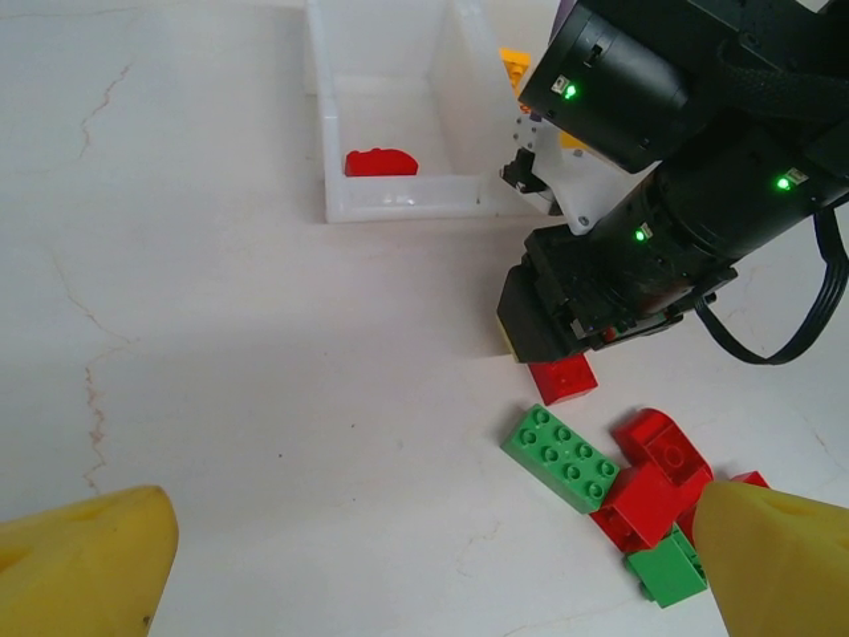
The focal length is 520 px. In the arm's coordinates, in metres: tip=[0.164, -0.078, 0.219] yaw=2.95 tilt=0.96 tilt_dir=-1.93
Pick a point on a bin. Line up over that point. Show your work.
Bin: pixel (398, 206)
Going straight down, the gripper lands at: (342, 567)
Error right in the image ≈ 0.019 m
Error up in the image ≈ 0.214 m
Image right, in the arm's axes = (cos(yaw), sin(yaw)) = (cos(2.95), sin(2.95)) = (-0.982, 0.190)
Image up, in the arm's axes = (-sin(yaw), cos(yaw)) = (-0.190, -0.982)
Move = error right × image right + error up × image up = 0.019 × (-0.982, 0.190) + 0.214 × (-0.190, -0.982) = (-0.059, -0.207) m
New position = tip + move = (0.164, -0.078) + (-0.059, -0.207) = (0.105, -0.285) m
Distance to move = √((-0.059)² + (-0.207)²) = 0.215 m
Lined up before moving (within 0.02 m)? 0.215 ≥ 0.02, so no
